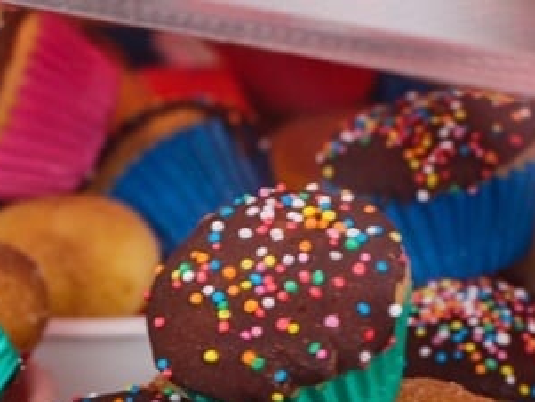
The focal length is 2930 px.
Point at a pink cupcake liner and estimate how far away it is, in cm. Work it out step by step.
Pixel: (50, 120)
Edges: (7, 200), (89, 41)
Apparent size = √((89 - 7)² + (200 - 41)²) = 179 px
Actual size ≈ 4.4 cm
Depth = focal length · actual size / apparent size = 2930 · 4.4 / 179 = 72.0 cm
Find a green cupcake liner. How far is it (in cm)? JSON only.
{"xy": [329, 399], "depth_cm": 56.0}
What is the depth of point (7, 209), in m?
0.717
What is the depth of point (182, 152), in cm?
73.3
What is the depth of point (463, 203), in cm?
66.9
